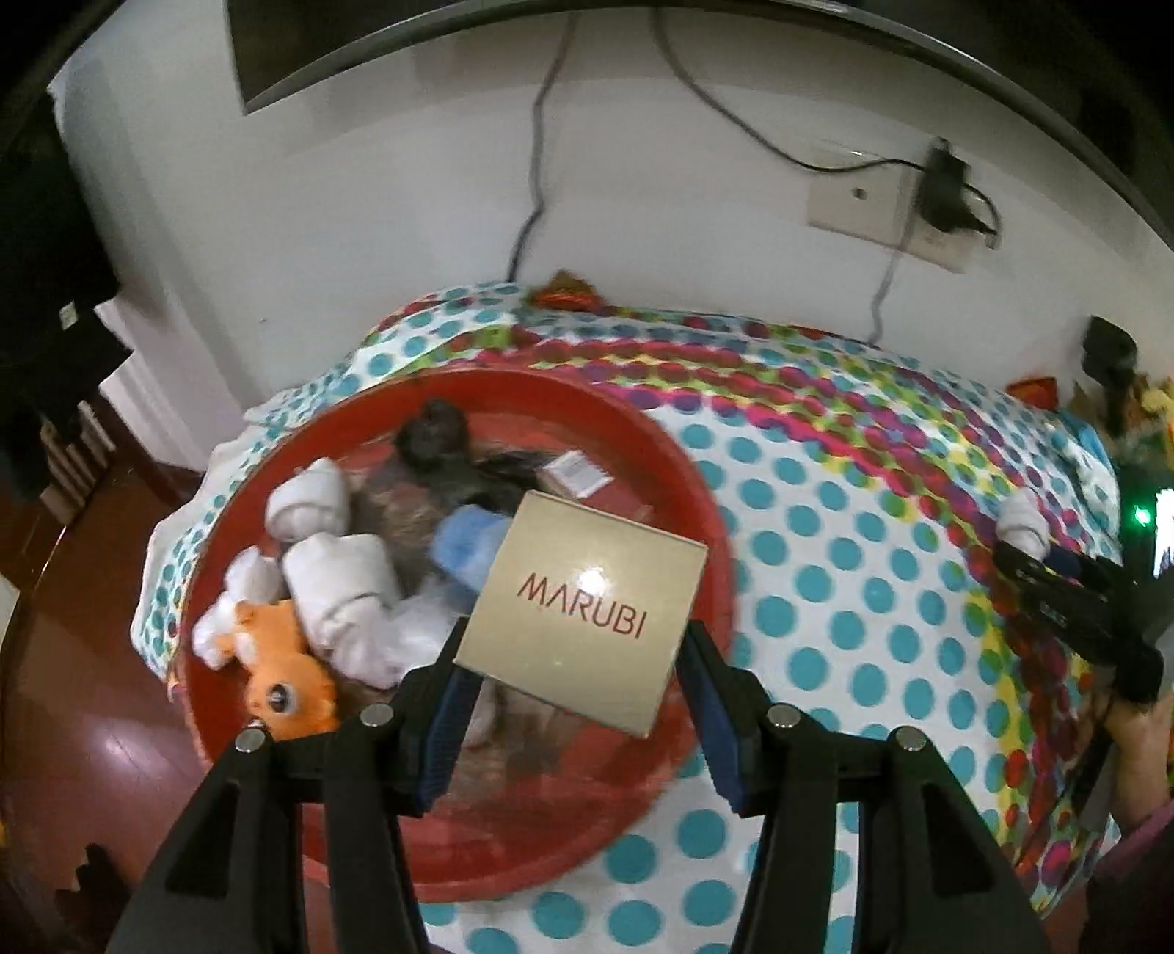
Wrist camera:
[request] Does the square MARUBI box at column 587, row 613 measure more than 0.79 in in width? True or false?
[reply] true
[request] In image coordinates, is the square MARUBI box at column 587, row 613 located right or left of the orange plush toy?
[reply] right
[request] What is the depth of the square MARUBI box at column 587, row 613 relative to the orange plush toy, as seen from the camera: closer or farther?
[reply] closer
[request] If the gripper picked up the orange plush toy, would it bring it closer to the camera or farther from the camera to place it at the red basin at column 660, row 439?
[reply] farther
